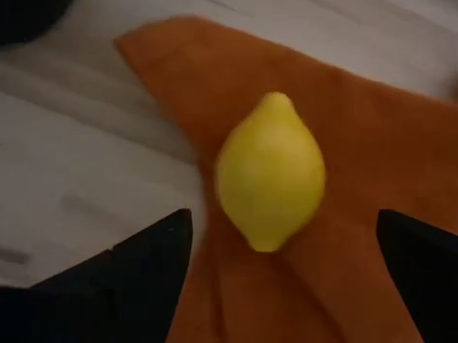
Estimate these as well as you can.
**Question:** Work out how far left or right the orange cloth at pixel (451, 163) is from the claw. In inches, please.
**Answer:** 2.7 to the right

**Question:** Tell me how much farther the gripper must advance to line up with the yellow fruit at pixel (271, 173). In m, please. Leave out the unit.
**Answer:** 0.010

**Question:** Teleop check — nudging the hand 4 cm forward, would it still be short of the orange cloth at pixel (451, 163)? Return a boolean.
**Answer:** False

